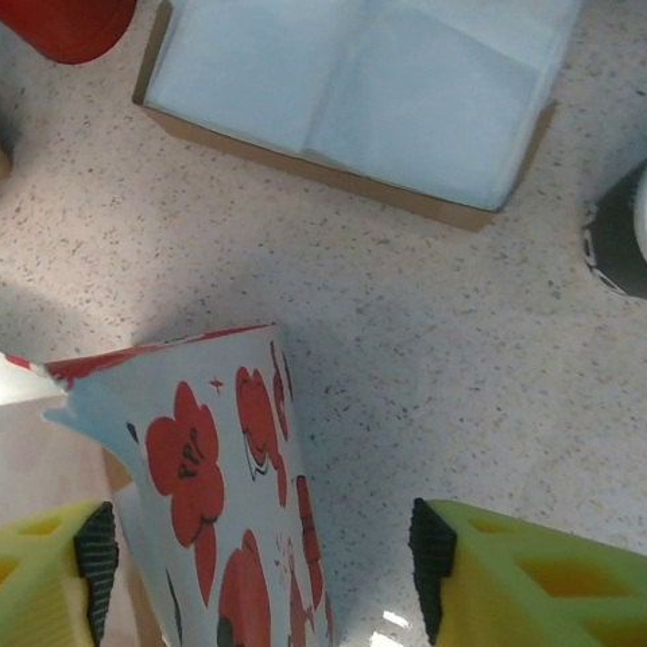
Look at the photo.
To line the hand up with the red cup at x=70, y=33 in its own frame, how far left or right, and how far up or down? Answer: 11.8 cm left / 9.4 cm up.
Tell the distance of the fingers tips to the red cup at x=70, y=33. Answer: Approximately 34.2 cm.
